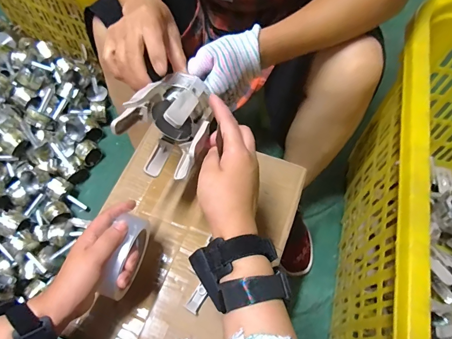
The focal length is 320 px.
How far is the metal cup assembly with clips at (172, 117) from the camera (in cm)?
37.2
